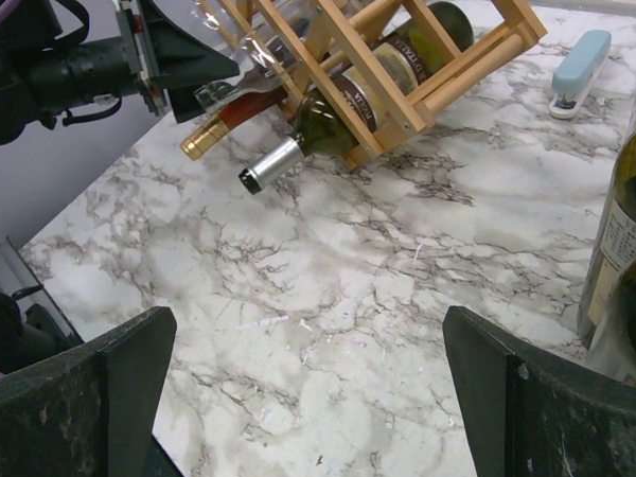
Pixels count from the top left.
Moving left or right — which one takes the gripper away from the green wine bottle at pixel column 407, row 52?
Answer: left
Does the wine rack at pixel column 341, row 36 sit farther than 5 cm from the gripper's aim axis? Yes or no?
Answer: no
